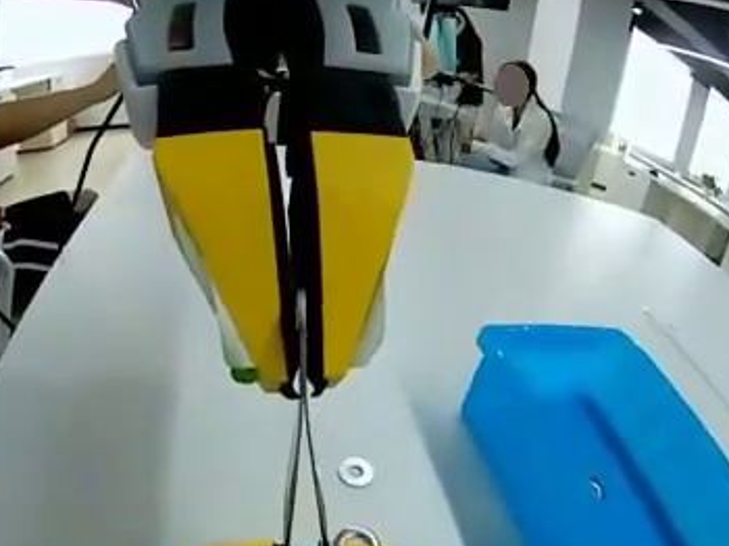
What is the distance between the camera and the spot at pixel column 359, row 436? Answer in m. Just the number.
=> 0.202
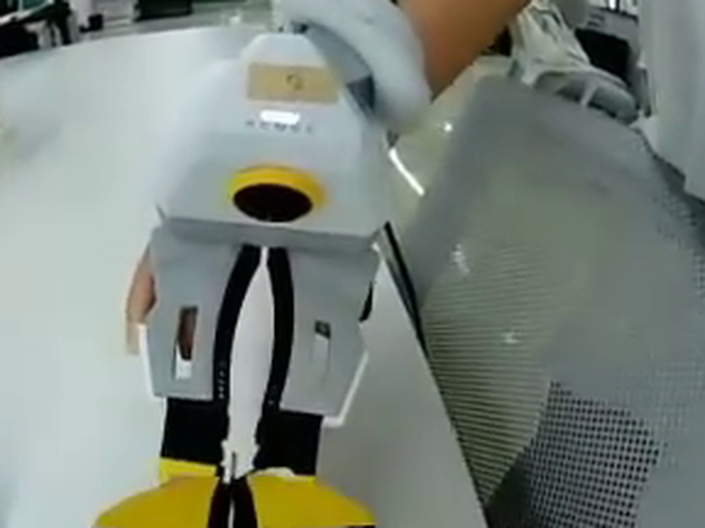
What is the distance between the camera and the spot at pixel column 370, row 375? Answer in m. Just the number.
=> 0.302
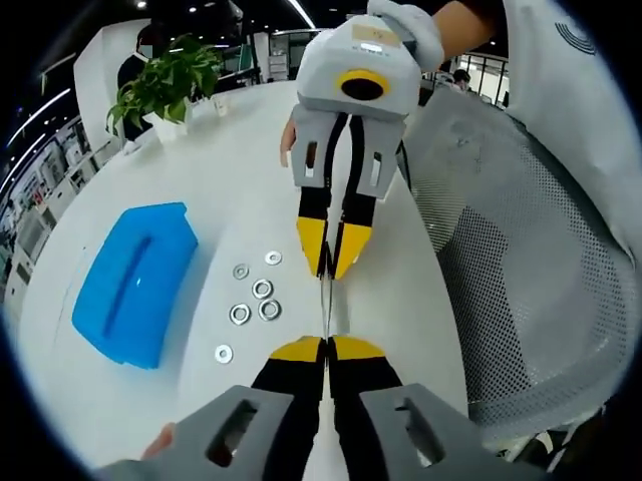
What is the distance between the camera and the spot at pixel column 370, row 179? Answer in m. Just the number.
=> 0.144
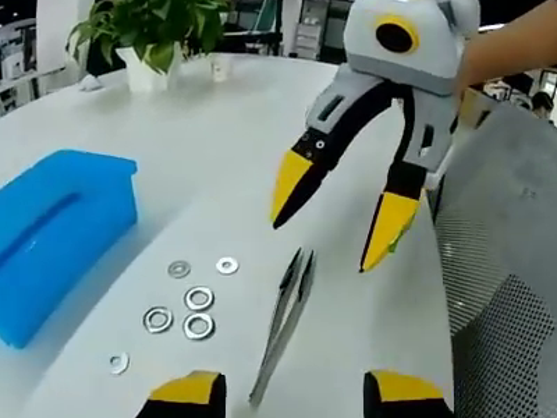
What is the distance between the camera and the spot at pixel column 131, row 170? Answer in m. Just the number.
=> 0.209
